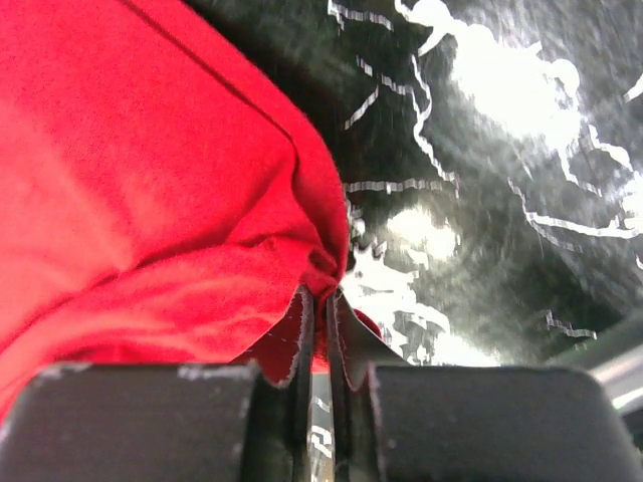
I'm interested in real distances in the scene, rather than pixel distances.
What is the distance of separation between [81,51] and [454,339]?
18.4 centimetres

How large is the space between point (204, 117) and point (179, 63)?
18mm

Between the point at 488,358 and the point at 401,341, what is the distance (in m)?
0.04

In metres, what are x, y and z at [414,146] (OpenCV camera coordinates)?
(0.030, -0.033, 0.132)

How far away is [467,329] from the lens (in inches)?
6.99

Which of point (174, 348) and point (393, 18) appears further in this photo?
point (174, 348)

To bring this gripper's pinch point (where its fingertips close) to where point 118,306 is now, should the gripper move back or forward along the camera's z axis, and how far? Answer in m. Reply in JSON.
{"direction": "forward", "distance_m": 0.028}

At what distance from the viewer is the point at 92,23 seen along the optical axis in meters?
0.12

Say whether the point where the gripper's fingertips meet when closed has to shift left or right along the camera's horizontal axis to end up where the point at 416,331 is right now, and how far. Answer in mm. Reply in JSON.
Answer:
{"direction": "right", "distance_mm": 44}

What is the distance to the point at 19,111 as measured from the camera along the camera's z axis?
141mm

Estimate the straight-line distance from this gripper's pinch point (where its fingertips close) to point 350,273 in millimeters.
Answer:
24

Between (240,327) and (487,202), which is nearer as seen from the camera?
(487,202)

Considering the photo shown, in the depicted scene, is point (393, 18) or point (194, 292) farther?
point (194, 292)

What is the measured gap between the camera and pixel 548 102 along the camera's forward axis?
11.7 centimetres

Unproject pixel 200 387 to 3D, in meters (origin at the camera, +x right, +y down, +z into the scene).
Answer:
(-0.010, 0.012, 0.033)

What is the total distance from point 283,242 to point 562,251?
0.10 metres

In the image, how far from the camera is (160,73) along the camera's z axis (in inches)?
5.03

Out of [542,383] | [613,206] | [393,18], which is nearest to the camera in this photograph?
[542,383]

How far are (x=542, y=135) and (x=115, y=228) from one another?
16.6 centimetres

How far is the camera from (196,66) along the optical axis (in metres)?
0.12

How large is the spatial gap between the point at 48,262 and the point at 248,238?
108mm

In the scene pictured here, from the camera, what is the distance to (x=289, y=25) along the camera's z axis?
11.6 centimetres

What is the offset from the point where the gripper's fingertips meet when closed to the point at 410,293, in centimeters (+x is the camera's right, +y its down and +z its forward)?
(3.8, 0.2, 2.1)

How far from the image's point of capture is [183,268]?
162mm

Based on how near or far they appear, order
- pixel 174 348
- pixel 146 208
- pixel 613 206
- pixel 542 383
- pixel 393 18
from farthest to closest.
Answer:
pixel 174 348, pixel 146 208, pixel 613 206, pixel 393 18, pixel 542 383

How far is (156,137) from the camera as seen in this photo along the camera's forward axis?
0.465 ft

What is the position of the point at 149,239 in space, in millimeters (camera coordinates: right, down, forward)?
(-75, -2, 166)
